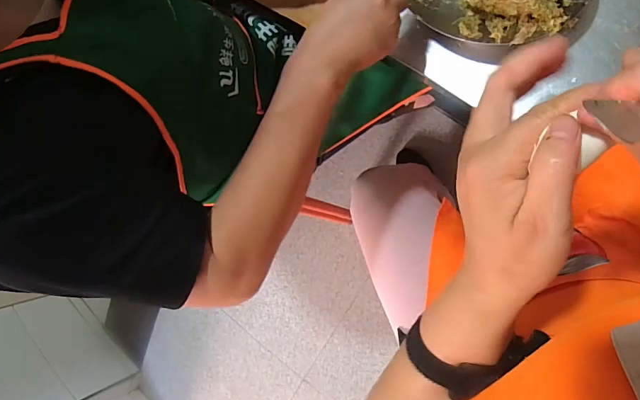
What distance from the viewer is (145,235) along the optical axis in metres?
0.355

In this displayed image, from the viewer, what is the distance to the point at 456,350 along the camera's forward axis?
254mm

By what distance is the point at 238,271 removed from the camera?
413mm

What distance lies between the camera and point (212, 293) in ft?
1.337

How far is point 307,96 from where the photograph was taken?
0.404 m

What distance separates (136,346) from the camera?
1518 millimetres

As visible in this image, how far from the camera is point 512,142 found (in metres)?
0.205

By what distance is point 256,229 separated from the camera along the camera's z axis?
0.410 metres

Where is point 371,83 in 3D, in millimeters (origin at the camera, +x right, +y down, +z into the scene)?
(61, -154, 560)

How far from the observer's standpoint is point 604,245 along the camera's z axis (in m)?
0.417
